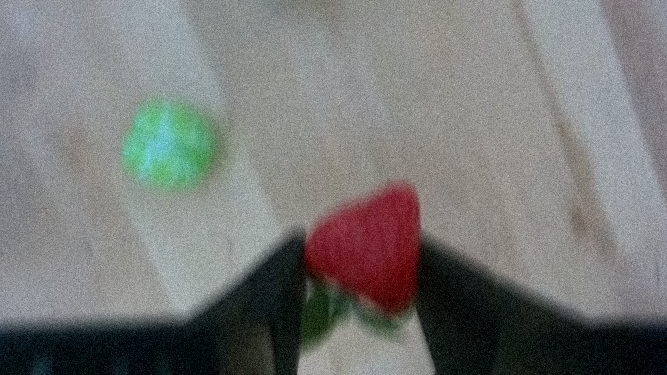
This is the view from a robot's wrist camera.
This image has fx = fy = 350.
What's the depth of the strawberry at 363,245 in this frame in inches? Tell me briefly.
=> The strawberry at 363,245 appears at a camera distance of 3.3 in.
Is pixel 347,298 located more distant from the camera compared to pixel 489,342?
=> yep
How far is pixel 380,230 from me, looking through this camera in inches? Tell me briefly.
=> Pixel 380,230 has a depth from the camera of 3.3 in.
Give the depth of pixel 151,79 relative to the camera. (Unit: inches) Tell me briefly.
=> Seen from the camera, pixel 151,79 lies at a depth of 8.9 in.
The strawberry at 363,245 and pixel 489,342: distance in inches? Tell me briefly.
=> Between the strawberry at 363,245 and pixel 489,342, the distance is 1.3 in.
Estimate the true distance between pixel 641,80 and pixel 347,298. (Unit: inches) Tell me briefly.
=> The distance separating pixel 641,80 and pixel 347,298 is roughly 9.5 in.
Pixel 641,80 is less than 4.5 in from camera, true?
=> nope
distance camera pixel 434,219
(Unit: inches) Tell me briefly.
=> The range from the camera to pixel 434,219 is 8.9 in.
